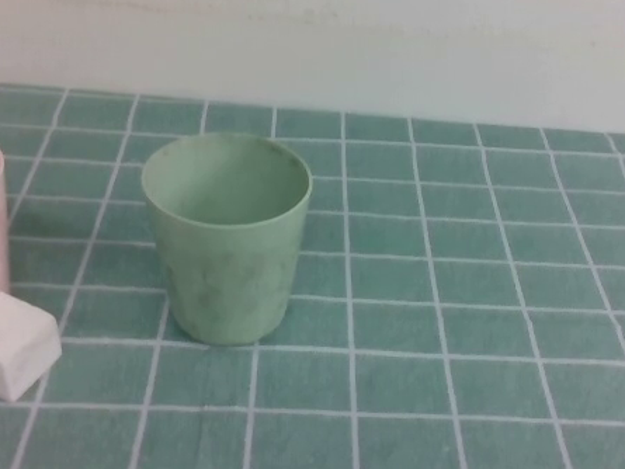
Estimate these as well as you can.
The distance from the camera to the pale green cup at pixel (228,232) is 37 cm.
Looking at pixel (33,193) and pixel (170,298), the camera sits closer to pixel (170,298).
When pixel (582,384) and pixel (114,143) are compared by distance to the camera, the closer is pixel (582,384).
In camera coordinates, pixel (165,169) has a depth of 42 cm.
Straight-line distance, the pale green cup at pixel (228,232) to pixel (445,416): 14 cm.
